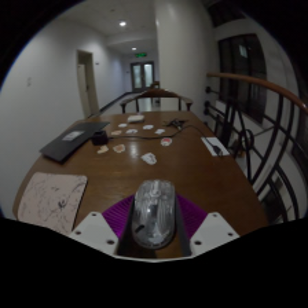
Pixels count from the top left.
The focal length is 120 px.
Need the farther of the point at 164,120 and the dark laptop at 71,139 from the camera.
the point at 164,120
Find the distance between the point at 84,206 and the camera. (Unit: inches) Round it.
7 in
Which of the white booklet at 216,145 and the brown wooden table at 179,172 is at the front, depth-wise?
the brown wooden table
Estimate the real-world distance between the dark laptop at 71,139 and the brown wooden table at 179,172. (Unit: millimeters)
418 mm
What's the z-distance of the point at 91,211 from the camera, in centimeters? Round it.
18 cm
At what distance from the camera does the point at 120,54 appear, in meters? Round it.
4.35 m
